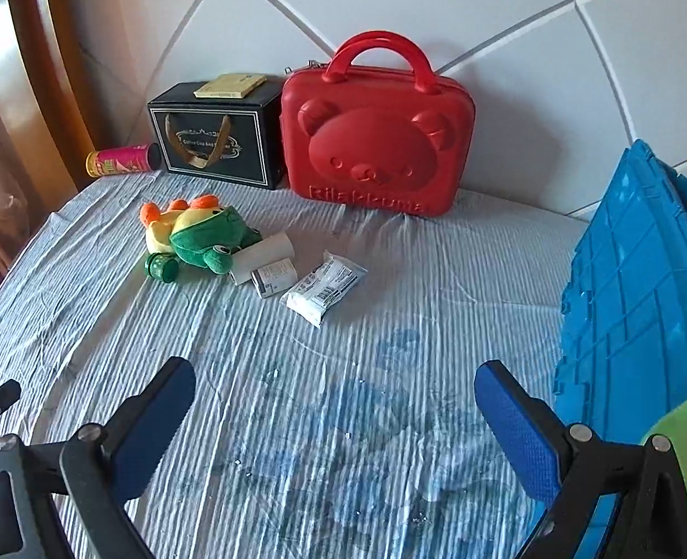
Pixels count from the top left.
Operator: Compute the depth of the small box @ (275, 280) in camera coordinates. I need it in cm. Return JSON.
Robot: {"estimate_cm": 47.3}
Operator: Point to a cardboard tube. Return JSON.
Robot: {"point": [264, 249]}
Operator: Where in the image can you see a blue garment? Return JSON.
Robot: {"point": null}
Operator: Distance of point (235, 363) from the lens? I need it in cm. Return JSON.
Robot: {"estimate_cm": 42.3}
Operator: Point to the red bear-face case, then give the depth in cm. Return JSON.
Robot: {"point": [377, 134], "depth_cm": 44.6}
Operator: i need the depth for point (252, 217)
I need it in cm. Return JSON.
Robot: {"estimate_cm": 58.9}
